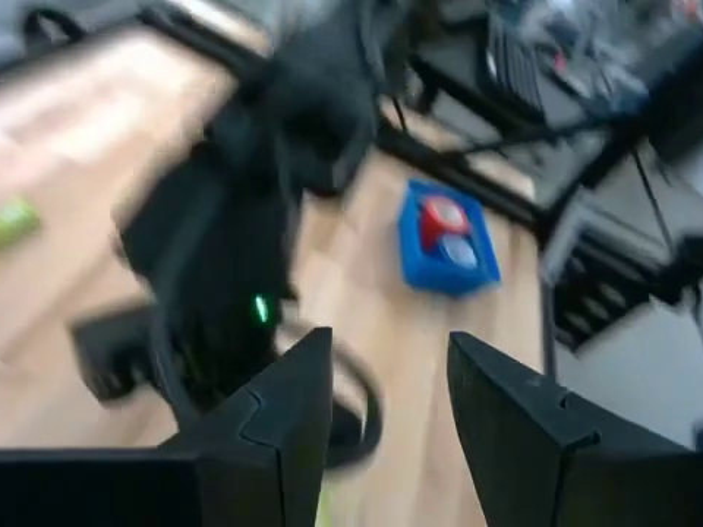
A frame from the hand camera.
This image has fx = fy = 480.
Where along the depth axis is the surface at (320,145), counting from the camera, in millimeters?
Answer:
256 mm.
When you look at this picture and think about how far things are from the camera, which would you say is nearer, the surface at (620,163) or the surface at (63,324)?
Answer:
The surface at (63,324).
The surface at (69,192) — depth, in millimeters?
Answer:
505 mm.
